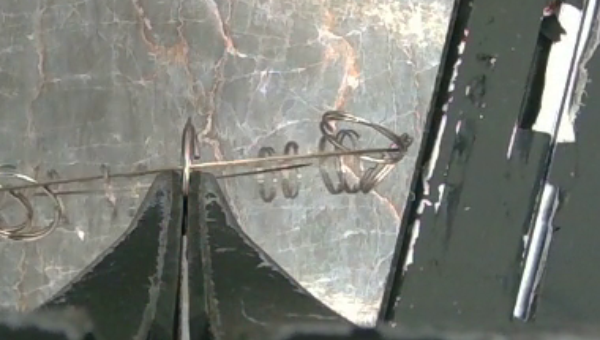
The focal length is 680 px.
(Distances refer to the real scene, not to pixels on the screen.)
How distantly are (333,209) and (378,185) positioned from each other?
0.026m

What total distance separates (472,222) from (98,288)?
315mm

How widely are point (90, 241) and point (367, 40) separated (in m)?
0.178

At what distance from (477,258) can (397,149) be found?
2.76 inches

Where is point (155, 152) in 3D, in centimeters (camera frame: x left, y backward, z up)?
(7.5, -34.9, 0.9)

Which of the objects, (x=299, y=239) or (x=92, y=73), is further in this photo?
(x=299, y=239)

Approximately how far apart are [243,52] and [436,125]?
4.27 inches

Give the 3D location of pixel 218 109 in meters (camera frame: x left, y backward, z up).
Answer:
(0.043, -0.353, 0.031)

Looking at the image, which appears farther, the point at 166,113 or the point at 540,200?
the point at 540,200

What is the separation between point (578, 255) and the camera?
38.7 centimetres

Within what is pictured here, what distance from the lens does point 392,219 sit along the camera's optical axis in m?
0.373

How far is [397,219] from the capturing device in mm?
373

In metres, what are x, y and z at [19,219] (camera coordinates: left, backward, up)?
(0.144, -0.339, -0.026)

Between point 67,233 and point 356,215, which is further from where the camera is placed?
point 356,215

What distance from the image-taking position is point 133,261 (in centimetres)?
9.4

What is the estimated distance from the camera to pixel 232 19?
1.151 ft

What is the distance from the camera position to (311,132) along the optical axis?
1.188 ft

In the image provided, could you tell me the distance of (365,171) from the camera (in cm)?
36.8

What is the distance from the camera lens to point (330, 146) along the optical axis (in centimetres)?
36.4

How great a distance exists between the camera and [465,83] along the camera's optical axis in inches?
14.73

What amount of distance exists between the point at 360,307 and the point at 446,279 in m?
0.047
